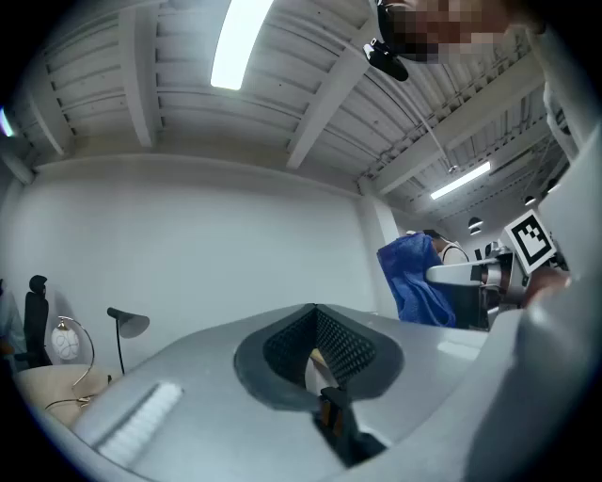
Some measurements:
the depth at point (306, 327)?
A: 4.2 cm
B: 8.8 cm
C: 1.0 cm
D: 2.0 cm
B: 8.8 cm
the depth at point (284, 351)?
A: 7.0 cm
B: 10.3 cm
A: 7.0 cm
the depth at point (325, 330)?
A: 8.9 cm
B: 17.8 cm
A: 8.9 cm
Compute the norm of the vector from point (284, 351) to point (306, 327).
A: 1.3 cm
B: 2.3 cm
B: 2.3 cm
